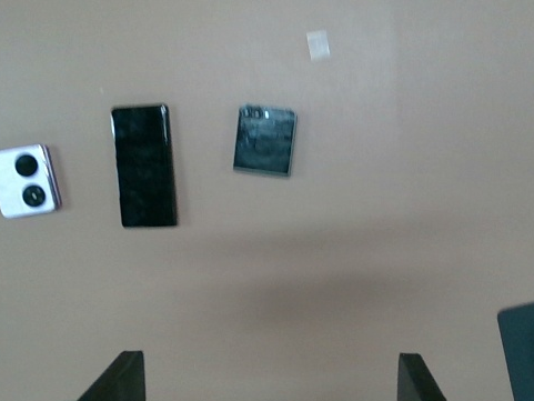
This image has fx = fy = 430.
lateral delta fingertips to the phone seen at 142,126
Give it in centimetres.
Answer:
Left 18.8 cm.
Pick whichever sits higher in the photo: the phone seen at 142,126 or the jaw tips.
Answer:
The phone seen at 142,126.
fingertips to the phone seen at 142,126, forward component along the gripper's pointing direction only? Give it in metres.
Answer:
Roughly 0.388 m.
